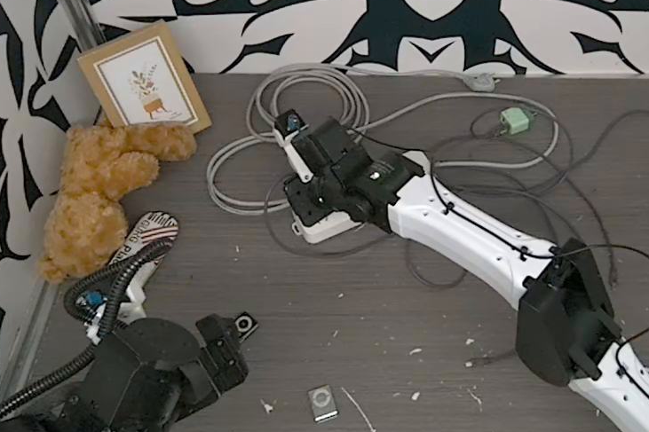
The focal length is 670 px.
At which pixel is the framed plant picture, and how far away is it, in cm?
(140, 80), 106.7 cm
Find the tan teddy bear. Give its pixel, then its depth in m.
(87, 219), 0.936 m
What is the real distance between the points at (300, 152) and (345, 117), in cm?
37.1
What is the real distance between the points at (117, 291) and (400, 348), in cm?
50.8
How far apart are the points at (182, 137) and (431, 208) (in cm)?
53.9
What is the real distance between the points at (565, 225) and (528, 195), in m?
0.072
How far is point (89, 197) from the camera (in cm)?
96.0
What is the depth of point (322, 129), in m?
0.770
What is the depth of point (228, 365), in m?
0.612
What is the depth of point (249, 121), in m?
1.150
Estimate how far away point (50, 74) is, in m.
1.069
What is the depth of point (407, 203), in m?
0.714
